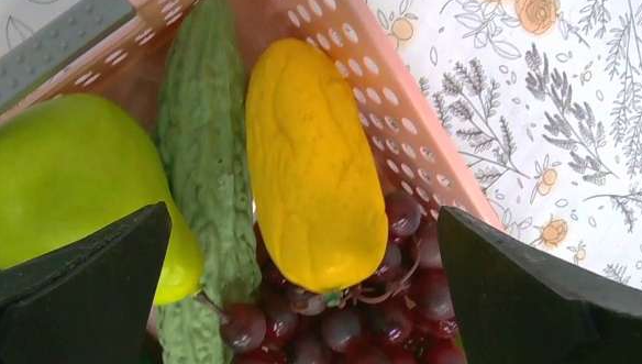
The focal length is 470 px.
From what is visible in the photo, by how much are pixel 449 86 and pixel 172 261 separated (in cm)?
18.3

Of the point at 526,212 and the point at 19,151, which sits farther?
the point at 526,212

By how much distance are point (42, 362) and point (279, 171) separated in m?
0.097

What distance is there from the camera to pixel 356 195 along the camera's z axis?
0.155 m

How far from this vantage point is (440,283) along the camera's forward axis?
20.9 cm

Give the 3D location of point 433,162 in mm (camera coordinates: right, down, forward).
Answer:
(46, -8, 196)

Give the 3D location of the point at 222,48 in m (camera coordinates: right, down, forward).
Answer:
(-0.041, -0.056, 0.195)

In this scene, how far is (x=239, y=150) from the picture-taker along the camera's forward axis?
0.205 metres

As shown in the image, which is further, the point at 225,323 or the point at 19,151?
the point at 225,323

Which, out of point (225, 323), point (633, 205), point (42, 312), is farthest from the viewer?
point (633, 205)

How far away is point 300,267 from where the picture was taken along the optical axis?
0.154 m

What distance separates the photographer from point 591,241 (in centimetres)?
32.7

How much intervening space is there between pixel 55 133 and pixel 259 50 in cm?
11.1

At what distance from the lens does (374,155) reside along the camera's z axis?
10.16 inches

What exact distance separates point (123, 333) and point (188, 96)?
10.5 centimetres

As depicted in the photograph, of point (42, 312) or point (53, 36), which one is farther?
point (53, 36)

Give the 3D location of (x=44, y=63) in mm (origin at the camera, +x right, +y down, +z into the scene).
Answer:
(-84, -36, 138)

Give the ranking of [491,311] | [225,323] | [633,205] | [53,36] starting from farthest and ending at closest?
1. [633,205]
2. [225,323]
3. [53,36]
4. [491,311]

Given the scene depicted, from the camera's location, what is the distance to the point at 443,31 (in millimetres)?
263

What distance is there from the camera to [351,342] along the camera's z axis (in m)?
0.208

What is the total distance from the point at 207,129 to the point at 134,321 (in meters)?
0.092

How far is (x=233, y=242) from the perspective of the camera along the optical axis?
8.12 inches
